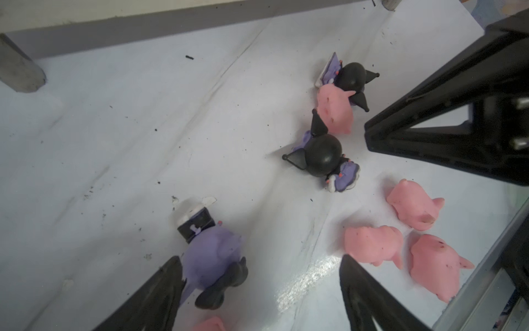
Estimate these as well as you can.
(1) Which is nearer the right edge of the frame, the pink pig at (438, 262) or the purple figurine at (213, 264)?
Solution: the pink pig
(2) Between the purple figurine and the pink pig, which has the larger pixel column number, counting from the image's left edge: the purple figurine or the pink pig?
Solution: the pink pig
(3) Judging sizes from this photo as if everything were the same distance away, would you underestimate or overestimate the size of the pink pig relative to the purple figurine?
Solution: underestimate
